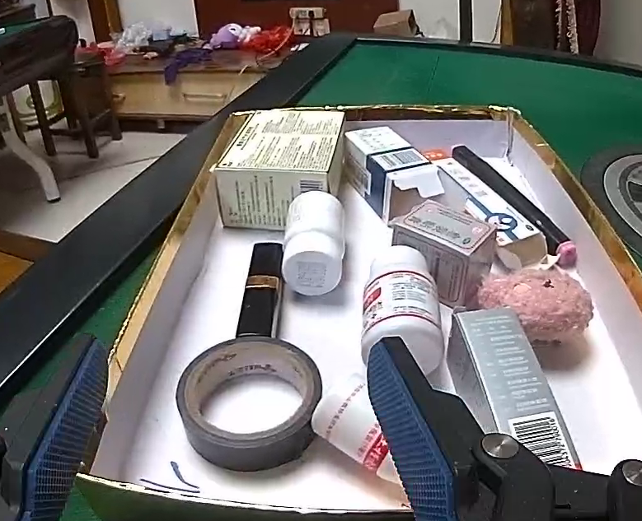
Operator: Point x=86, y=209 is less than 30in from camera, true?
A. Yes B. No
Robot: B
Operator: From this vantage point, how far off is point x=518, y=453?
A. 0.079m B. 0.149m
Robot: A
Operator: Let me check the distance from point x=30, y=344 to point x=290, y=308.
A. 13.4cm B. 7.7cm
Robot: A
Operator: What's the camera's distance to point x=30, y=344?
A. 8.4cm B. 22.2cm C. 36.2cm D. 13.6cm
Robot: B
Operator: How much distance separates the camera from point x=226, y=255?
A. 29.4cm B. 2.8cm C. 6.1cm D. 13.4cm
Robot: A
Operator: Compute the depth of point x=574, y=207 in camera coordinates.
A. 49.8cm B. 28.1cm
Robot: B
